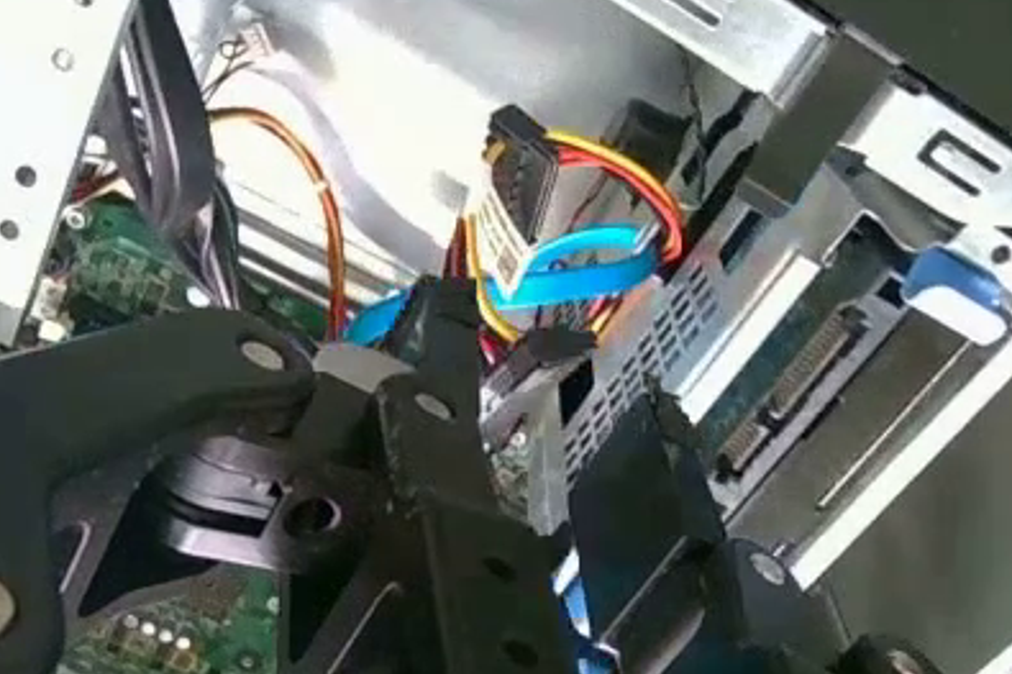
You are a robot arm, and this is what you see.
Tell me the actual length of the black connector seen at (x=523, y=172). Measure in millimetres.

25 millimetres.

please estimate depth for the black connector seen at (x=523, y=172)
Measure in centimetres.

19.2 centimetres.

